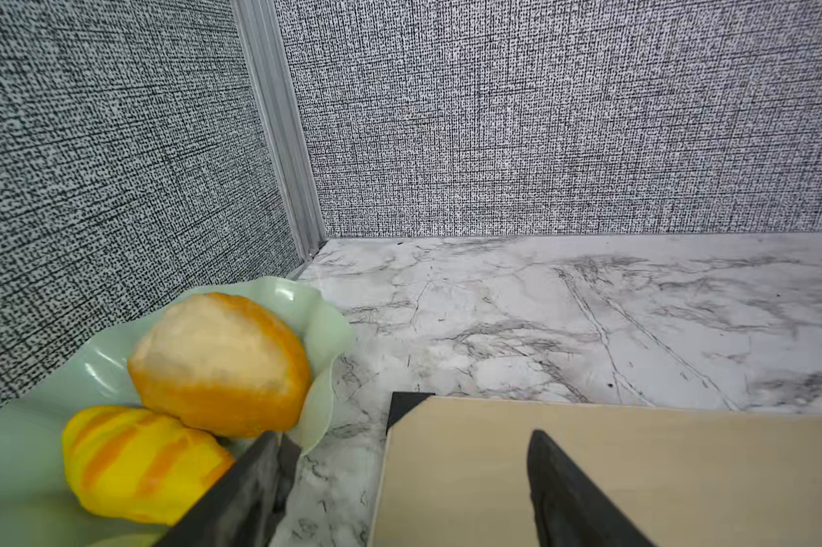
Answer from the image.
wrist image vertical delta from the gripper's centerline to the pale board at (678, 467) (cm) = 10.2 down
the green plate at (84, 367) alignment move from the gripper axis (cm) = 24.0 left, then 9.6 down
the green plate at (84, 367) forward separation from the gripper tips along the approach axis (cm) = 12.8
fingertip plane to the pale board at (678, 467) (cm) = 5.8
